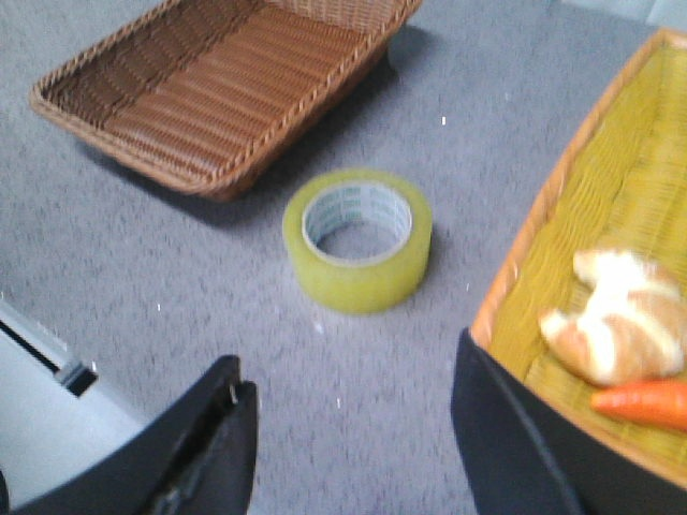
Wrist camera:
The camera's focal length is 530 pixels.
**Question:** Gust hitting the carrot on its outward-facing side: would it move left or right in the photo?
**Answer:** left

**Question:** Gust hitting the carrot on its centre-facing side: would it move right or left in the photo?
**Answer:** right

